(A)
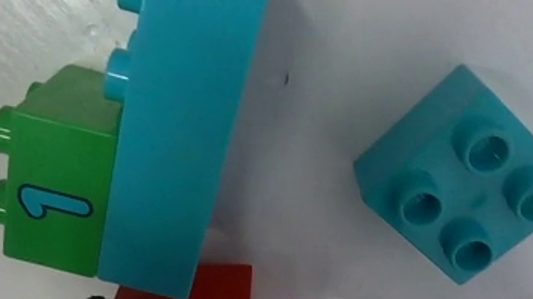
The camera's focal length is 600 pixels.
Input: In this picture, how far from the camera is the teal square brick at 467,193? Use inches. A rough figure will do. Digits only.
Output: 5
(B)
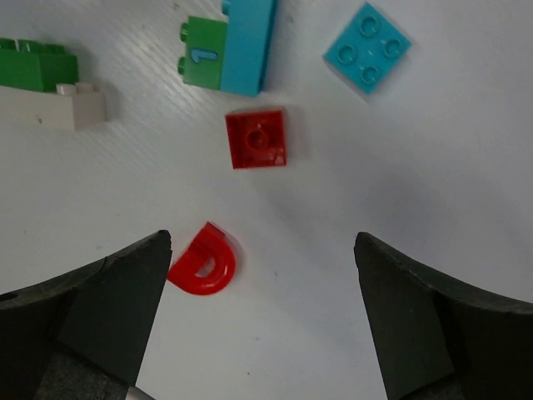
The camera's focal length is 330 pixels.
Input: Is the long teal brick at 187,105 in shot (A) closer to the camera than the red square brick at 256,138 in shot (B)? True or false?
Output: True
